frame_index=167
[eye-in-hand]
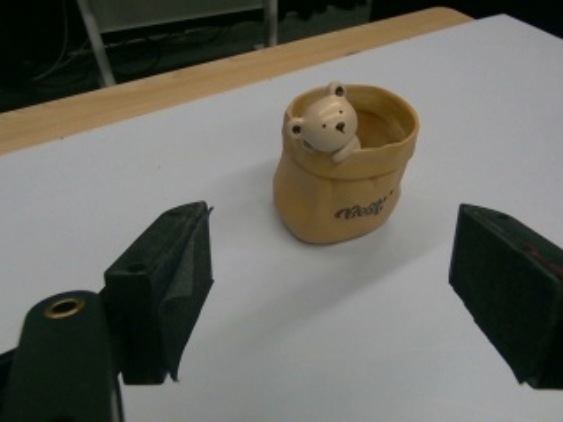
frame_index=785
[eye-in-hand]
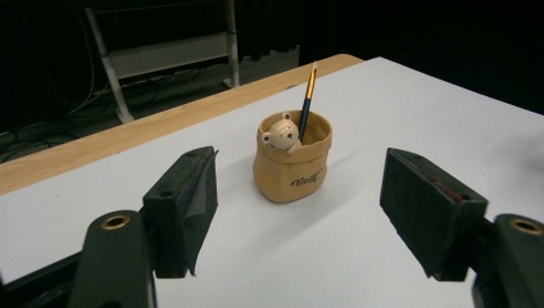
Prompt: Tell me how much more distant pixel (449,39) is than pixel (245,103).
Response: 23.0 centimetres.

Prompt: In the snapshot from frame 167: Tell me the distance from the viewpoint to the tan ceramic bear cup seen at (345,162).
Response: 20.1 centimetres.

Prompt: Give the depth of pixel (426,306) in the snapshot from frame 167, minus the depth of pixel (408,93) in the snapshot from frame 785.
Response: -29.8 centimetres.

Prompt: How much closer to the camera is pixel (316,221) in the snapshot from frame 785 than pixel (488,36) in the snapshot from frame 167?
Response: 18.6 centimetres.

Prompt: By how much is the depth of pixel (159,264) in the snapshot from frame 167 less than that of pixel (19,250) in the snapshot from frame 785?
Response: 18.6 centimetres.

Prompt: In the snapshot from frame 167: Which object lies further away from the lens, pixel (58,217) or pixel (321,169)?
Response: Pixel (58,217).

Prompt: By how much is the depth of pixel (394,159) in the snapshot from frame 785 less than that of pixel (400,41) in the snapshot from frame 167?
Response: 36.9 centimetres.

